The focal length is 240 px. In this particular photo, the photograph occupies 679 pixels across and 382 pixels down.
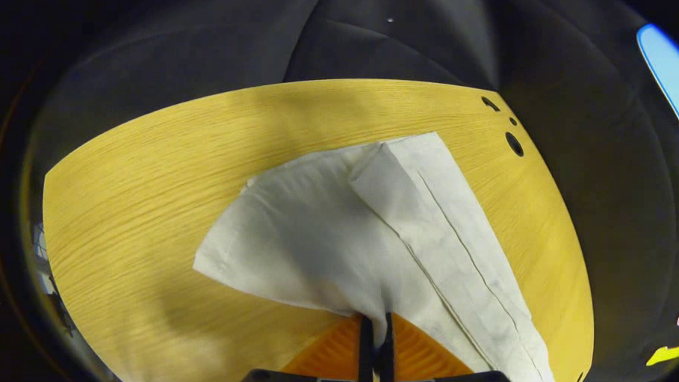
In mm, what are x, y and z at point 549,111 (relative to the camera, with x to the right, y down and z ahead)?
(407, -203, 318)

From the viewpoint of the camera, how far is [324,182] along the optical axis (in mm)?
150

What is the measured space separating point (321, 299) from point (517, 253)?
23.8cm

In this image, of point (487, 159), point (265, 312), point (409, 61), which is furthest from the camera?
point (409, 61)

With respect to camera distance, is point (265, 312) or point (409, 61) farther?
point (409, 61)

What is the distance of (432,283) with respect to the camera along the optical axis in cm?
14.7

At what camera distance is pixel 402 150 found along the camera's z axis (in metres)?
0.192

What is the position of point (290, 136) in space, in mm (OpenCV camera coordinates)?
(-36, -44, 166)

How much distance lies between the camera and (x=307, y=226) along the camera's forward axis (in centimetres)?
13.4

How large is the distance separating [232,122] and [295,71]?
1.242ft

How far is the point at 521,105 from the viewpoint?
0.385 metres

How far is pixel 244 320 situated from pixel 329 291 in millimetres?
53

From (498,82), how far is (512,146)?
230mm

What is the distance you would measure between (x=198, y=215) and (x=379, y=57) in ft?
1.673

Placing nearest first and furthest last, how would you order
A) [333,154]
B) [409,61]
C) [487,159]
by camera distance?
[333,154] < [487,159] < [409,61]

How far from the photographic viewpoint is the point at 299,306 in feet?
0.392

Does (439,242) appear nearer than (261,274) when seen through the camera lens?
No

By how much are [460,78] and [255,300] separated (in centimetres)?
59.4

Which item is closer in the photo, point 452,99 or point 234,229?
point 234,229

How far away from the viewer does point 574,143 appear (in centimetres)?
29.0

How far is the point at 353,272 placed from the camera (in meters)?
0.129

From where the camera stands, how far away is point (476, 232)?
0.609 feet

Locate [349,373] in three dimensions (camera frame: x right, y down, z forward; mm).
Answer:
(0, 77, 66)
